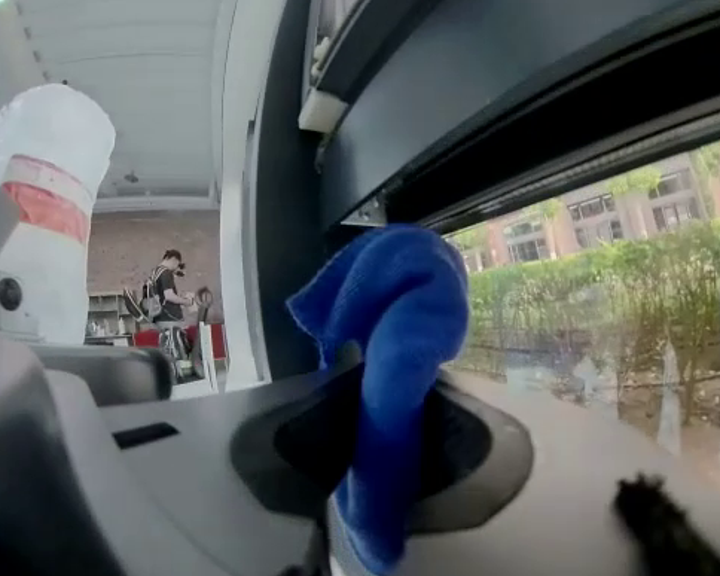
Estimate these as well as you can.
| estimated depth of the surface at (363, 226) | 15.0 centimetres. |
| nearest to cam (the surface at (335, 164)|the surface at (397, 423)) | The surface at (397, 423). |
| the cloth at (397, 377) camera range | 7.5 centimetres. |
